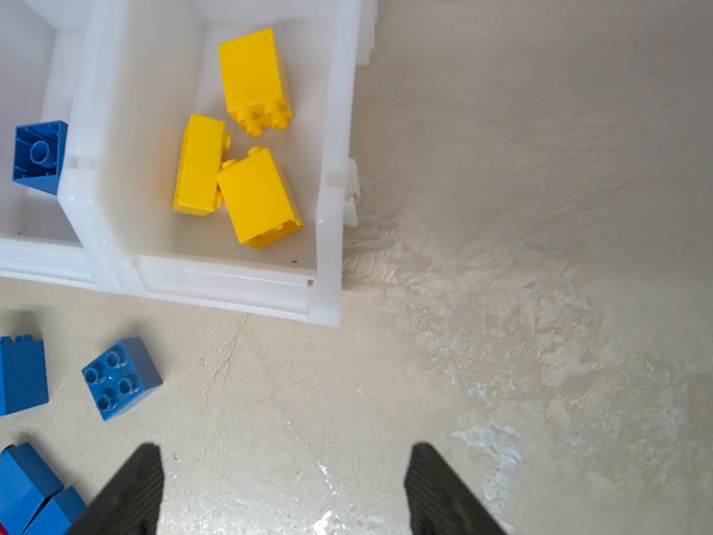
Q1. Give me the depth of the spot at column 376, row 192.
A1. about 23.7 centimeters

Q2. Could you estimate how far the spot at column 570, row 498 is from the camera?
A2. about 22.3 centimeters

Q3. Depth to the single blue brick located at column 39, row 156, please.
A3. about 21.0 centimeters

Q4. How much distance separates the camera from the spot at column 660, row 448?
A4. about 22.2 centimeters

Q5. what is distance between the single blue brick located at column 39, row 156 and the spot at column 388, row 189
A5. about 20.9 centimeters

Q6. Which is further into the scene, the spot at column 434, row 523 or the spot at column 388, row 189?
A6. the spot at column 388, row 189

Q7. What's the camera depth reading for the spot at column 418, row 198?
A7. about 23.5 centimeters

